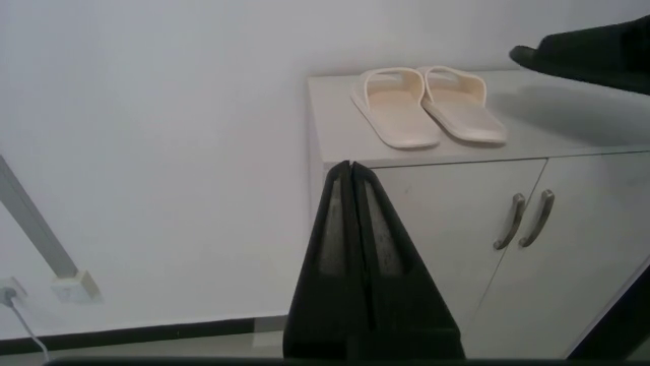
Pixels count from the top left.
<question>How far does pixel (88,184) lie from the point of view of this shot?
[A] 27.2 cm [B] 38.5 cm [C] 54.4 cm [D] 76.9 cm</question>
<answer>C</answer>
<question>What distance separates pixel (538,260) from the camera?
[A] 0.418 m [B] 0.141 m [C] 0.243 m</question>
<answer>A</answer>
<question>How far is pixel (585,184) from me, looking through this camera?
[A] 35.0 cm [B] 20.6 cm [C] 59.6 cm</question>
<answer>A</answer>
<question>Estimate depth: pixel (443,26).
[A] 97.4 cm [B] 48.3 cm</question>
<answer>B</answer>
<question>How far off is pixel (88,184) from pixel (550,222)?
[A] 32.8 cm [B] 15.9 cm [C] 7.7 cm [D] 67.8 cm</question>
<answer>D</answer>
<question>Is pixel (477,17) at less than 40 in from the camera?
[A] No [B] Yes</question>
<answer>B</answer>
